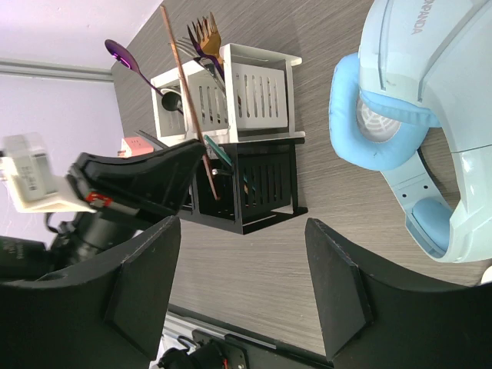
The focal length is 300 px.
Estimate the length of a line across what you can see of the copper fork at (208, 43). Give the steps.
Actual size ≈ 2.4 cm
Edges: (200, 46), (221, 39)
Size in the image = √((221 − 200)² + (46 − 39)²) = 22 px
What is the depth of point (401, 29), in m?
0.182
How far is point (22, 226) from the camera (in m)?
0.717
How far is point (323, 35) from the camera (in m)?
0.383
